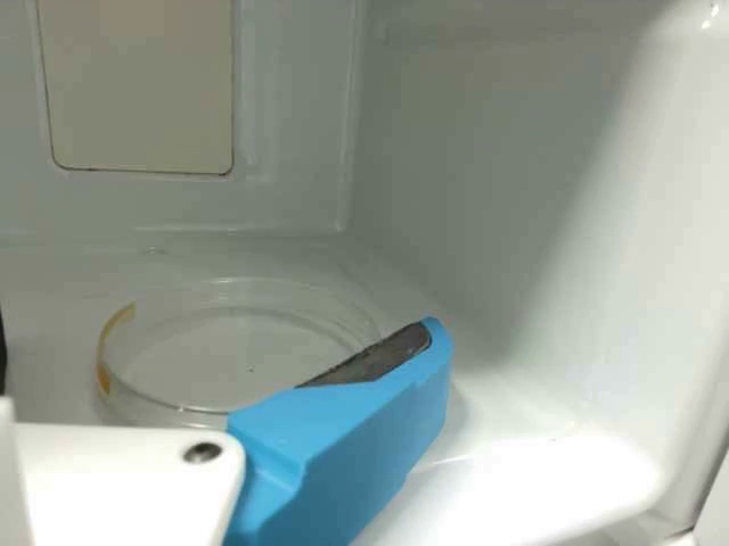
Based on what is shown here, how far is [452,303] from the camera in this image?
0.226 meters

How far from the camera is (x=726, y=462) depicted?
5.34 inches

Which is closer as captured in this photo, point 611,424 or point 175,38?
point 611,424

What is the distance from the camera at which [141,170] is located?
0.990 feet

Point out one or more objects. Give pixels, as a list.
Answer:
- dish (240, 342)

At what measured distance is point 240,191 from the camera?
320mm

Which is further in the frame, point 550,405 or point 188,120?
point 188,120

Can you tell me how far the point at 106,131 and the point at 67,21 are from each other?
0.057 m

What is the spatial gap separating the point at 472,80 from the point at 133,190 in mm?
203

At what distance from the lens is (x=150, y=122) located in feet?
0.963

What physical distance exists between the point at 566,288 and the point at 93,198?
0.261 meters

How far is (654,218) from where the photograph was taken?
0.137 metres

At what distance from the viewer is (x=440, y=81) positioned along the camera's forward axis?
236 millimetres

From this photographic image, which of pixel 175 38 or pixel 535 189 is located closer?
pixel 535 189

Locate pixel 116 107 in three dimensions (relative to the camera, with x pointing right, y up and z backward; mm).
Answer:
(-137, 91, -286)

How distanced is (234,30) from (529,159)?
18.9 centimetres

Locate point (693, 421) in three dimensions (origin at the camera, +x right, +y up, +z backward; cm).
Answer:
(8.3, -3.8, -12.9)

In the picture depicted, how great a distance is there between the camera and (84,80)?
0.906 ft
